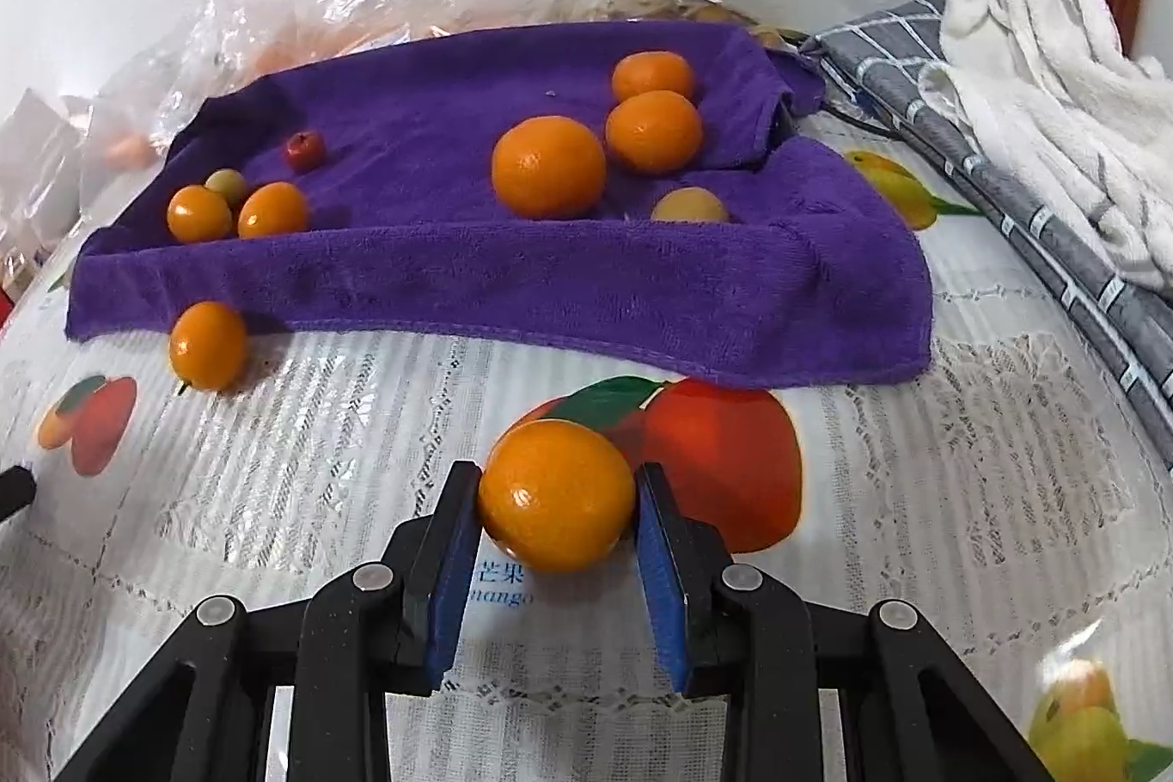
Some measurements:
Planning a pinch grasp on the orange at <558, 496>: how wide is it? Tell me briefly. Width-wise, the orange at <558, 496> comes in at 3.2 centimetres.
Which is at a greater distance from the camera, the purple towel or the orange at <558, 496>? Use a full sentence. Looking at the purple towel and the orange at <558, 496>, the one further back is the purple towel.
